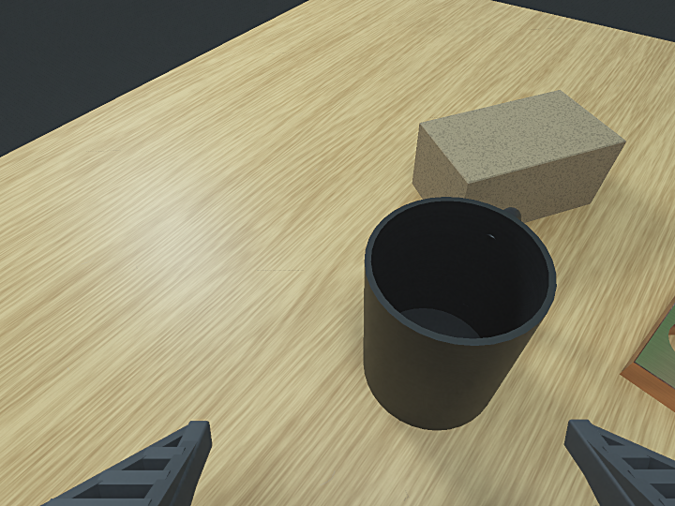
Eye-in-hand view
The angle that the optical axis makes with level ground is 51 deg.
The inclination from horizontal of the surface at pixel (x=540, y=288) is 90 deg.
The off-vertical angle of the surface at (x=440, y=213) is 0 deg.
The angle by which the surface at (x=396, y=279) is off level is 90 deg.
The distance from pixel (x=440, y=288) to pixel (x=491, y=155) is 105 mm.
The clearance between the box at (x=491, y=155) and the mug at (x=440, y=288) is 41 mm.
